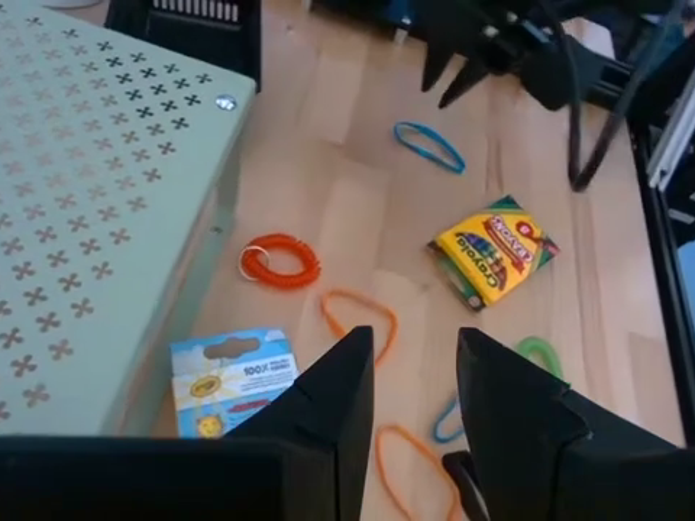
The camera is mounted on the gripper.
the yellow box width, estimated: 6.9 cm
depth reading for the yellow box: 39.7 cm
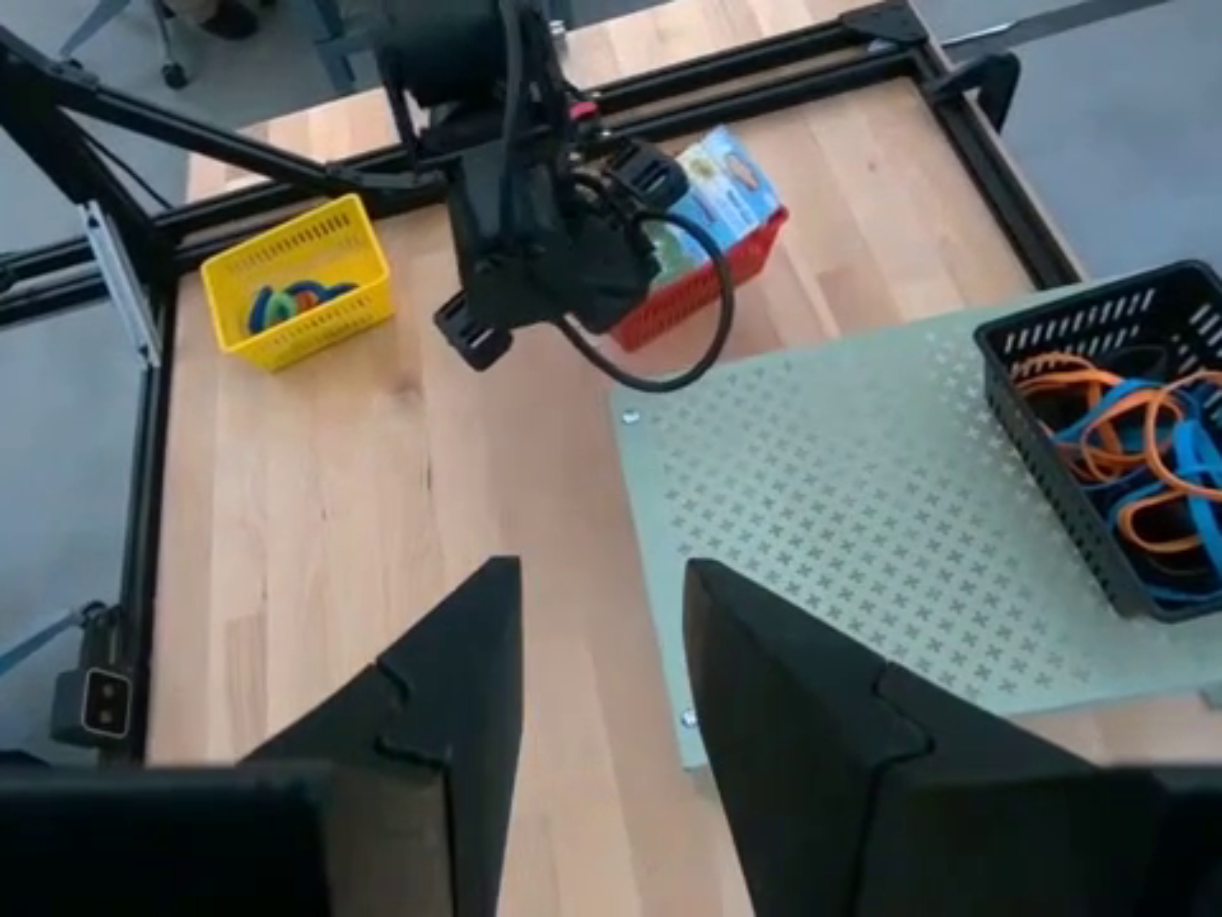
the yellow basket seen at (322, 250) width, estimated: 15.7 cm
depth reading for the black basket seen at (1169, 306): 40.5 cm
